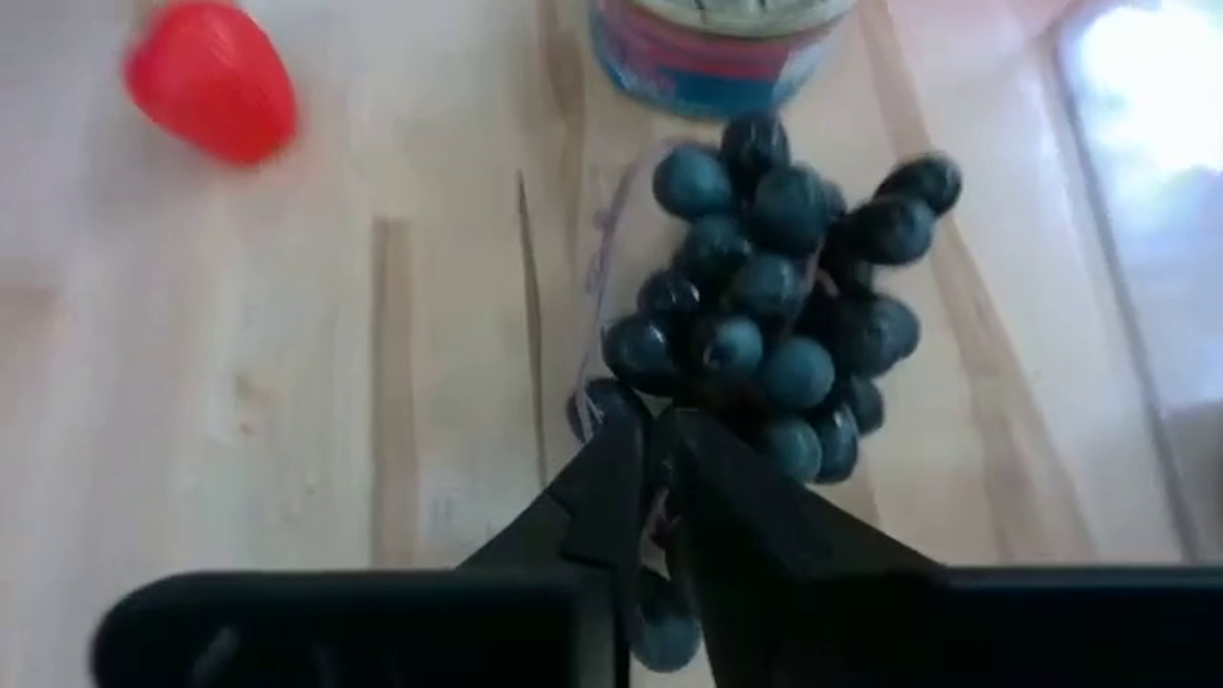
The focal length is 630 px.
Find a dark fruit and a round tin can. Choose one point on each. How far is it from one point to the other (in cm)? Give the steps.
Dark fruit: pixel (694, 193), depth ≈ 15.0 cm
Round tin can: pixel (715, 58), depth ≈ 16.9 cm
Gap across the image ≈ 4.3 cm
Depth gap = 16.9 − 15.0 = 1.9 cm
Total distance = √(gap across the image² + depth gap²) = √(4.3² + 1.9²) = 4.7 cm
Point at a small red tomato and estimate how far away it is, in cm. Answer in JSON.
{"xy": [205, 77], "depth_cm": 16.8}
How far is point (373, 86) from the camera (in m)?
0.20
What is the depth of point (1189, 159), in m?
0.20
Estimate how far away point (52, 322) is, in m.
0.17
